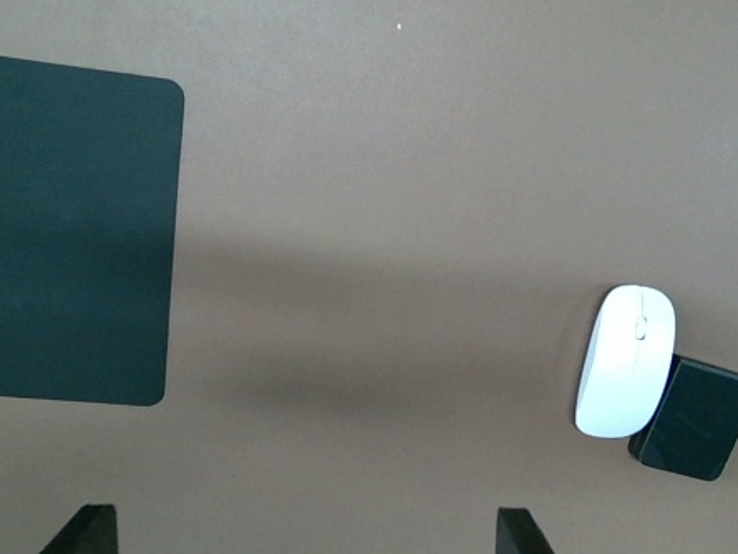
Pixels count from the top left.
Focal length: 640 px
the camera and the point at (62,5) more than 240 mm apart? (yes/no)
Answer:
yes
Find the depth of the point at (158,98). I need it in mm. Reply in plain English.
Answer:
Maybe 376 mm.
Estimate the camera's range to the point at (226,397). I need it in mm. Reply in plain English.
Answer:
It's about 425 mm away.
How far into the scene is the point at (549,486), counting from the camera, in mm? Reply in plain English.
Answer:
I'd say 482 mm.
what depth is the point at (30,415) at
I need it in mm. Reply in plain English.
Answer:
Somewhere near 407 mm.
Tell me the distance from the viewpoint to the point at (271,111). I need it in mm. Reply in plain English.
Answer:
Estimated at 389 mm.
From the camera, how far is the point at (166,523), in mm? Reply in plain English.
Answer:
Its depth is about 439 mm.
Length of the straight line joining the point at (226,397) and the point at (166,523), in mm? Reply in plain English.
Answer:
I get 102 mm.
